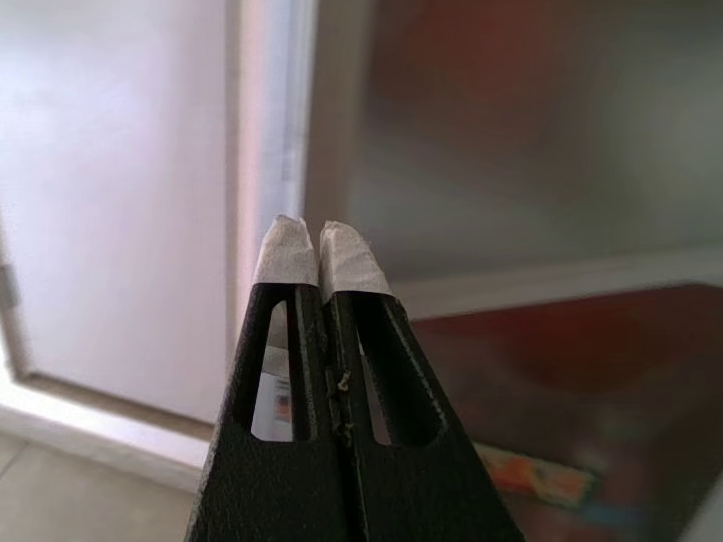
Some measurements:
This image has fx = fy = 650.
Prompt: distance the spot at pixel (611, 473) and the spot at pixel (36, 423)
(in meters)
Response: 1.196

Prompt: distance the spot at pixel (116, 315) and the spot at pixel (591, 463)
(in meters)
Response: 0.867

Prompt: distance the spot at pixel (17, 321) and the spot at pixel (212, 237)
(in meters)
Response: 0.565

Prompt: For the spot at pixel (591, 463) and the spot at pixel (116, 315), whose distance to the camera is larger?
Response: spot at pixel (116, 315)

Prompt: Distance of the spot at pixel (36, 423) from the lens, in meters?
Response: 1.411

Prompt: In terms of distance to the camera, which is greater: the spot at pixel (212, 237) or the spot at pixel (611, 473)?
Response: spot at pixel (212, 237)

